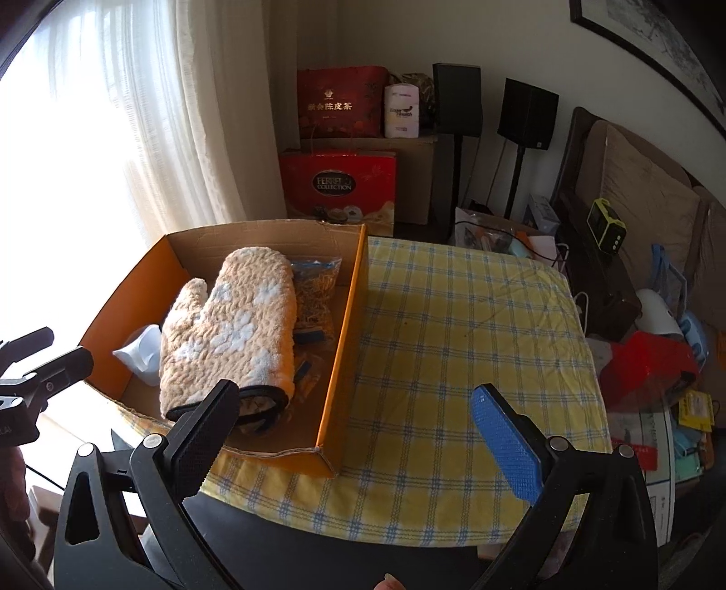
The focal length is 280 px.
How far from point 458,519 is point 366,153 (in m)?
0.719

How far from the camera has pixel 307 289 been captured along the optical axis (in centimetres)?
32.0

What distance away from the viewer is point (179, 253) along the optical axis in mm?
355

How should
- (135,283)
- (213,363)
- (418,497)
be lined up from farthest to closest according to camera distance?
(135,283) → (213,363) → (418,497)

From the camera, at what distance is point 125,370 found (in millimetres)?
251

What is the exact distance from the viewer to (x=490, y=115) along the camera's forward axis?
752mm

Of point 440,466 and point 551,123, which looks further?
point 551,123

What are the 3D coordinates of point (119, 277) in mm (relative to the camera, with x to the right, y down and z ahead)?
(-491, -47, 419)

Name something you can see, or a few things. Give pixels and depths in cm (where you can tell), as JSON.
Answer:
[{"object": "orange-sided cardboard box", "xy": [350, 341]}, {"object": "beige fluffy oven mitt", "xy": [241, 327], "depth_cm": 24.8}, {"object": "translucent plastic cup", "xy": [141, 354], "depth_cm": 21.2}, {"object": "yellow checked tablecloth", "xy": [454, 341], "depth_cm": 29.8}]

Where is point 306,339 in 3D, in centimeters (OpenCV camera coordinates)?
(-5.1, 3.9, 28.1)

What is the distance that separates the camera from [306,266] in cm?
34.0

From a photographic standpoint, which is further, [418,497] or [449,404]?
[449,404]

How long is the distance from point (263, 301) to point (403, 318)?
0.527ft

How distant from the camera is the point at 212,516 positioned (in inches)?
6.41

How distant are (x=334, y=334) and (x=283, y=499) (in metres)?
0.170

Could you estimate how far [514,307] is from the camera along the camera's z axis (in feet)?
1.086

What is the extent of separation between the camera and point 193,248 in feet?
1.155

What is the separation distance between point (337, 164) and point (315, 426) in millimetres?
612
